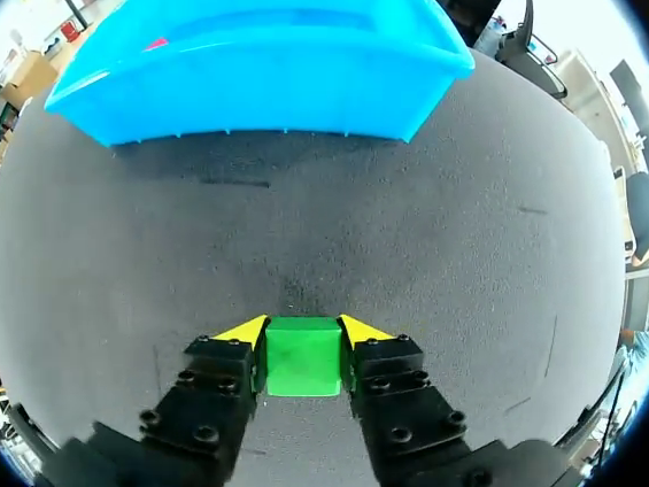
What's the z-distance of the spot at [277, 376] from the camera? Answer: 9 centimetres
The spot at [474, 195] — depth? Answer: 13 centimetres
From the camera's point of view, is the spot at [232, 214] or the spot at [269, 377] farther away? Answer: The spot at [232, 214]
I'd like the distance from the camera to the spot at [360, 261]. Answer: 12 centimetres
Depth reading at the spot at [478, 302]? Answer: 12 centimetres
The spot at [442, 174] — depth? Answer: 13 centimetres
